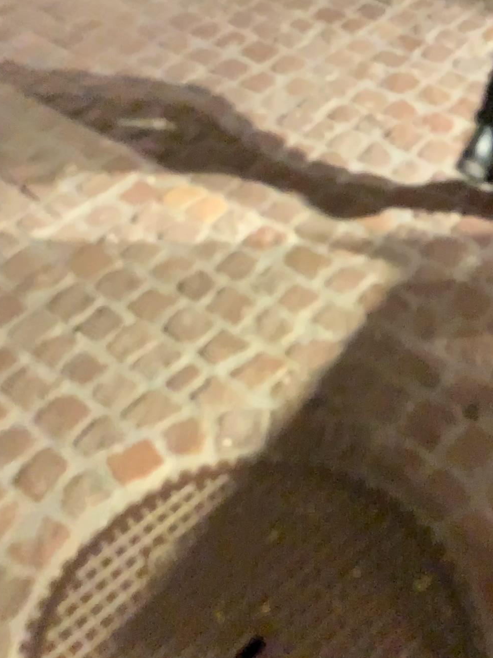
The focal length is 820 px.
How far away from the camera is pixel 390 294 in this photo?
5.90 feet

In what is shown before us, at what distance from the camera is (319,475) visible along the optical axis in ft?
4.87

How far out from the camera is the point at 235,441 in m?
1.56

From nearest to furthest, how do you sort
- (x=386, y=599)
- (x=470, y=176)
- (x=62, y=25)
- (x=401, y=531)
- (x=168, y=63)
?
(x=386, y=599), (x=401, y=531), (x=470, y=176), (x=168, y=63), (x=62, y=25)

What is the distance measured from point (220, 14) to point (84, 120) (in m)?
0.71

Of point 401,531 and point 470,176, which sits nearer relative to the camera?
point 401,531

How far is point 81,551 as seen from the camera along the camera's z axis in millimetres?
1425

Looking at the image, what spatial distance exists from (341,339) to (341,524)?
44 cm

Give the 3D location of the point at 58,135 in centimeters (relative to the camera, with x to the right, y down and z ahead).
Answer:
(-53, -55, 234)

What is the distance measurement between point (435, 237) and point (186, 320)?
63 cm

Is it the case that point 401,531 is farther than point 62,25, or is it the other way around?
point 62,25

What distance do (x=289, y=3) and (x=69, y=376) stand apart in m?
1.71

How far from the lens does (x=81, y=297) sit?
6.17 feet

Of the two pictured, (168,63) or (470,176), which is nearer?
(470,176)

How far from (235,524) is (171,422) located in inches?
10.6

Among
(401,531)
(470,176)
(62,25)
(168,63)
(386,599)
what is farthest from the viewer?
(62,25)

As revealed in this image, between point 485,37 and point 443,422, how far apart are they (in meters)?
1.55

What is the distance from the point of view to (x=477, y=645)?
1.24m

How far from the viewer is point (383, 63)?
2.50 m

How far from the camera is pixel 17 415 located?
1.66m

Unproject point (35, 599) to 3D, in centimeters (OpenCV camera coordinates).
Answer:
(-35, 45, 137)

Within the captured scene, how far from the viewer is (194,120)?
236cm

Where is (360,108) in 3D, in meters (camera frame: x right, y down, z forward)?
(0.33, -0.63, 2.34)
